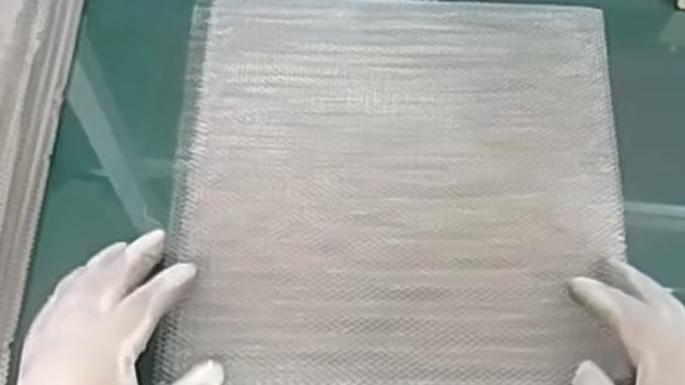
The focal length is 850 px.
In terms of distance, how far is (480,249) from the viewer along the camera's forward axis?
0.52m

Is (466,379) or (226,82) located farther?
(226,82)

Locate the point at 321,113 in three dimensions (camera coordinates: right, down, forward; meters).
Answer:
(-0.013, -0.052, 0.569)

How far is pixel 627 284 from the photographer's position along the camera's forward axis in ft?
1.58

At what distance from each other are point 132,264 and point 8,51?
171 mm

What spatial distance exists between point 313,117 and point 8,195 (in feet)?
0.64

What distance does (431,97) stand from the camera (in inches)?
22.51

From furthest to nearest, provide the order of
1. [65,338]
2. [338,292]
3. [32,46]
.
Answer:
1. [32,46]
2. [338,292]
3. [65,338]

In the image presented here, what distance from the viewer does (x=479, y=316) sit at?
0.49 meters

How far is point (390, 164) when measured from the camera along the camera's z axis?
0.55m

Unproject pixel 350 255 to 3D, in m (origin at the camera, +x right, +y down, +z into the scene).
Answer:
(0.005, 0.039, 0.521)

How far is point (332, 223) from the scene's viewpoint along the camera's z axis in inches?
20.94

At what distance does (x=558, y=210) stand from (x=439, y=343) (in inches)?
4.44

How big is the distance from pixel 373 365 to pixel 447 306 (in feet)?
0.18

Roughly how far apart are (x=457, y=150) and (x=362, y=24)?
0.12 metres

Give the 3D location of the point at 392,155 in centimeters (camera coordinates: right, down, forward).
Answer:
(3.3, -2.3, 55.5)

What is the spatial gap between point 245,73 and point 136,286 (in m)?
0.17

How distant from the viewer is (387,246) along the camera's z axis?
52.3 cm

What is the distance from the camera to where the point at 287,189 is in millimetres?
542

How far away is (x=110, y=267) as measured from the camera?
0.49 m

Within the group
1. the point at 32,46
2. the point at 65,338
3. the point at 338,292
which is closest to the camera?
the point at 65,338

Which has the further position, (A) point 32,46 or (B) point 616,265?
(A) point 32,46

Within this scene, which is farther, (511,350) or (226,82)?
(226,82)
